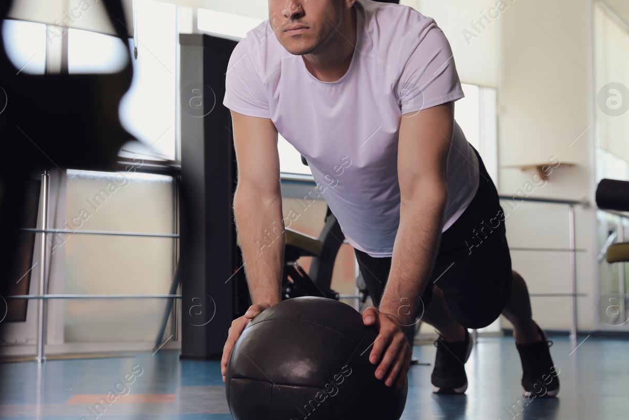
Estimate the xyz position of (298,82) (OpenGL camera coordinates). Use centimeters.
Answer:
(-3, 25, -144)

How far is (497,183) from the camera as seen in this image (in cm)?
615

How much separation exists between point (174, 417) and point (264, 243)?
23.2 inches

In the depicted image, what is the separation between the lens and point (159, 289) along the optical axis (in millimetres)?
4036

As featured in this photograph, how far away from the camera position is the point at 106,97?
34cm

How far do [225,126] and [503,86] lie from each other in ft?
10.9

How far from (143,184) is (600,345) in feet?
10.3

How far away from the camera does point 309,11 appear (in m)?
1.33

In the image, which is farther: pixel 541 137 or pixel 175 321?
pixel 541 137

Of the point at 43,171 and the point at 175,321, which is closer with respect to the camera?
the point at 43,171

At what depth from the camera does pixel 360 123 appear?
1441mm

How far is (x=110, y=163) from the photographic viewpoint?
35 cm

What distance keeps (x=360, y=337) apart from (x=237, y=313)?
2.49 metres

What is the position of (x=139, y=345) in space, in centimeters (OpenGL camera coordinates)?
(-94, -73, -388)

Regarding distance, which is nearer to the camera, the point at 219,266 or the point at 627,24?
the point at 219,266

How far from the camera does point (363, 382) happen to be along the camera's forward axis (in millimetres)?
1181

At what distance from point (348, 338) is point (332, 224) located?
7.06ft

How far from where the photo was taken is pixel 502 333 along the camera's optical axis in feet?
18.9

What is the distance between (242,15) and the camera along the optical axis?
14.1ft

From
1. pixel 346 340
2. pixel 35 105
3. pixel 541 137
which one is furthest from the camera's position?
pixel 541 137

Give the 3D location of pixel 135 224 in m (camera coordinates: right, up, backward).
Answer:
(-0.97, -0.08, -3.90)

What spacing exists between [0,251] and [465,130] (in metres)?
5.84

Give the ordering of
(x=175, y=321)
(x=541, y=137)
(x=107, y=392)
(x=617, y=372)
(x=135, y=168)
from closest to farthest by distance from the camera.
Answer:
(x=135, y=168), (x=107, y=392), (x=617, y=372), (x=175, y=321), (x=541, y=137)
